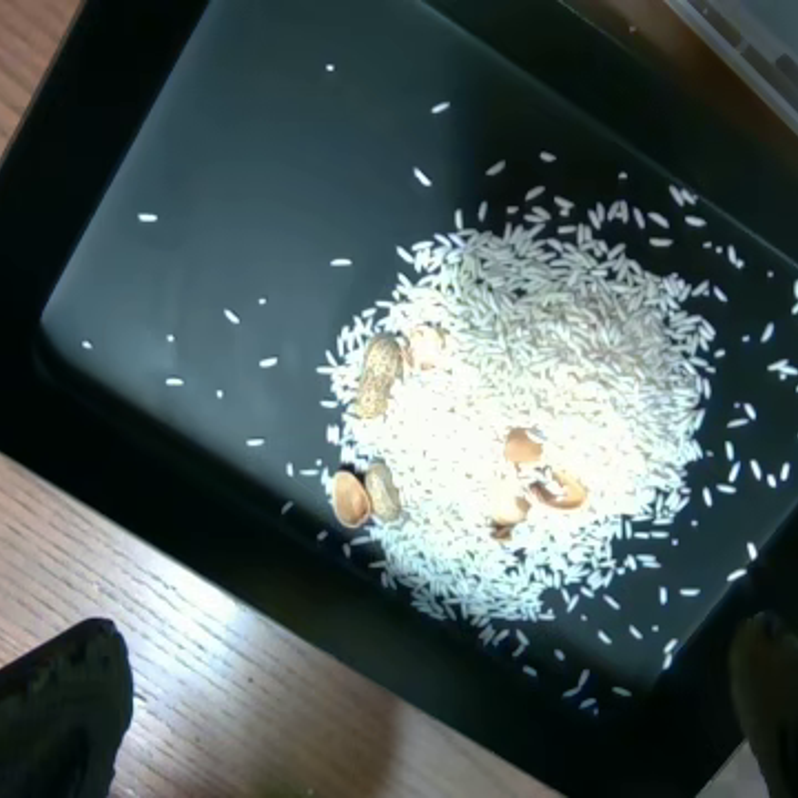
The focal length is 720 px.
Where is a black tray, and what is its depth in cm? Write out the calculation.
Position in the image: (291, 131)
Opposite edges: (290, 627), (640, 67)
Apparent size = √((640 - 290)² + (627 - 67)²) = 660 px
Physical size ≈ 18.8 cm
Depth = focal length · physical size / apparent size = 720 · 18.8 / 660 = 20.5 cm
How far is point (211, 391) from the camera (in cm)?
24.3
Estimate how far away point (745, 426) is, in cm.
23.8
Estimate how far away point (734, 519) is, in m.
0.245
